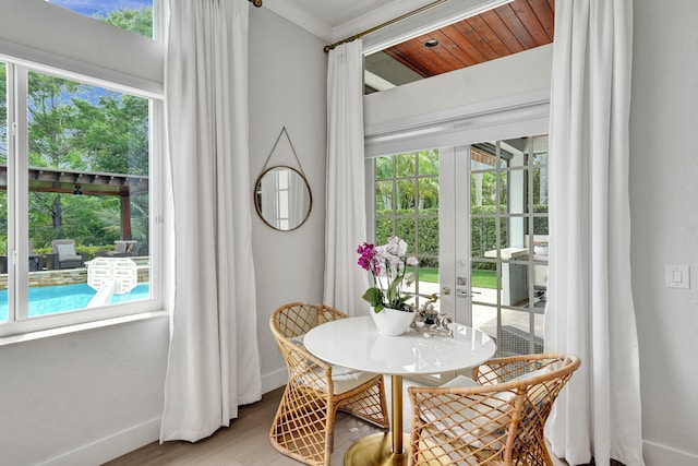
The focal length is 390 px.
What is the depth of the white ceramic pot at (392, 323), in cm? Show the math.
Opposite edges: (370, 312), (414, 318)
Actual size ≈ 23.4 cm
Size in pixels = √((414 − 370)² + (318 − 312)²) = 44 px
Distance from the camera = focal length × actual size / size in pixels = 390 × 23.4 / 44 = 207.4 cm
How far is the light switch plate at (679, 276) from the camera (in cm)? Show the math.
Opposite edges: (665, 276), (690, 276)
Actual size ≈ 12.4 cm
Size in pixels = 690 − 665 = 25 px
Distance from the camera = focal length × actual size / size in pixels = 390 × 12.4 / 25 = 193.4 cm
